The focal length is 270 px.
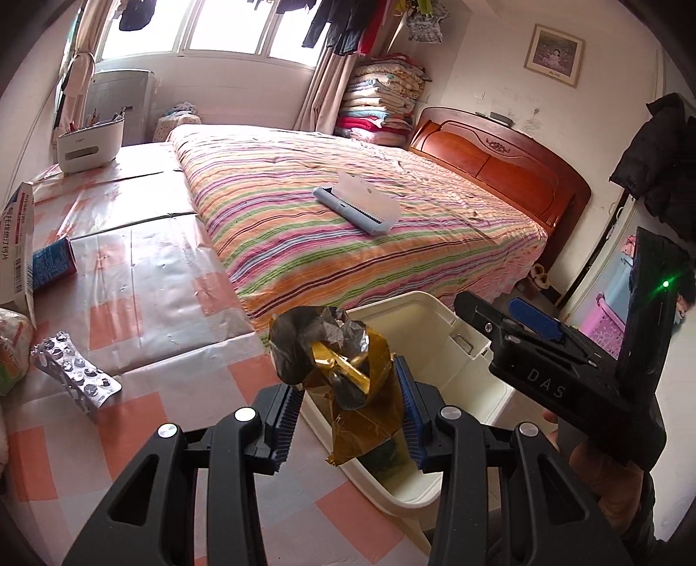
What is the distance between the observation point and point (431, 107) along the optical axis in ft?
6.633

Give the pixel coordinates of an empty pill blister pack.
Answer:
(74, 369)

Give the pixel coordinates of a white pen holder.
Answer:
(88,143)

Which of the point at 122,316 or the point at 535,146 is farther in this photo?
the point at 535,146

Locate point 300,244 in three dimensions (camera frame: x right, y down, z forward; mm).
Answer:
(-59, -63, 325)

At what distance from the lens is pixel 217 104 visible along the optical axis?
5.830ft

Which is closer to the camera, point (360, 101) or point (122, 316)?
point (122, 316)

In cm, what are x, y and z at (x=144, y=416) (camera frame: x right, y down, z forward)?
(-13.3, 7.9, 12.3)

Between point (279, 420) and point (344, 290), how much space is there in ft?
0.837

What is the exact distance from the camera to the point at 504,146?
1.642 metres

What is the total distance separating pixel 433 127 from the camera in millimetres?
2041

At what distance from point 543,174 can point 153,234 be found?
223.8cm

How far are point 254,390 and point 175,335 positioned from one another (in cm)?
8.1

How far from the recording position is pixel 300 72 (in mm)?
1991

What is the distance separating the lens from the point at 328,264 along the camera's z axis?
32.2cm

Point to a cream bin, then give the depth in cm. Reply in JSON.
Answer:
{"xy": [439, 312], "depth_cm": 31.2}

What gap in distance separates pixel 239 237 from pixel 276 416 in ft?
1.012

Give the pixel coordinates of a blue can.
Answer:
[53,263]

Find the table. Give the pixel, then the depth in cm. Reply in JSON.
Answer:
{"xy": [143, 278], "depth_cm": 21.2}

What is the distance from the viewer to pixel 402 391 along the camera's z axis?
94mm

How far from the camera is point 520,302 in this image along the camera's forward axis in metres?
0.203

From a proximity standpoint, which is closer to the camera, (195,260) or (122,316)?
(122,316)

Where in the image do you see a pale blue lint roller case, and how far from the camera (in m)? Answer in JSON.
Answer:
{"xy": [356, 205], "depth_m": 0.450}
